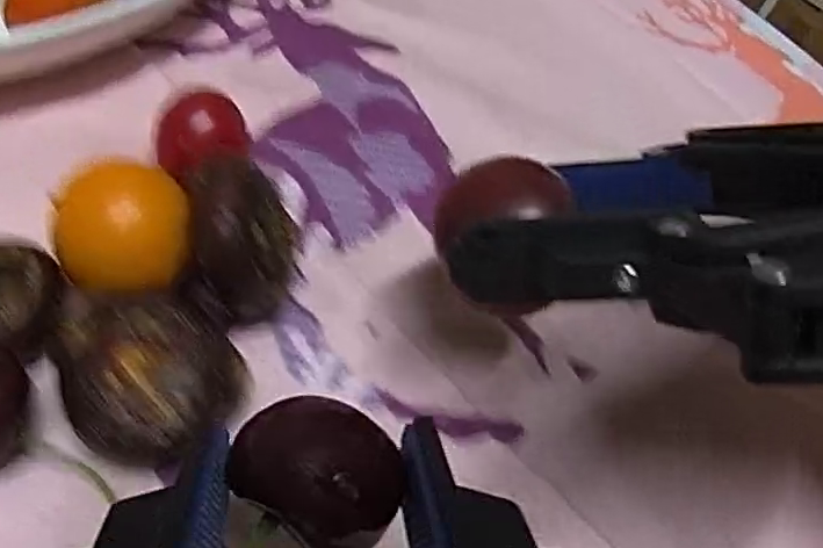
Prompt: If the true camera distance of the red fruit at (x=202, y=127) were mistakenly recorded as the distance of the dark cherry at (x=311, y=462), would the recorded value for the dark cherry at (x=311, y=462) be too high or too low?
1. too high 2. too low
Response: 1. too high

Prompt: If someone looks at this photo as it is, which side, left or right, should they search for the red fruit at (x=202, y=127)?
1. right 2. left
Response: 2. left

Prompt: Does `assert z(the dark cherry at (x=311, y=462)) >= z(the red fruit at (x=202, y=127))` pass, with z the distance along the camera's optical axis?
1. yes 2. no
Response: 2. no

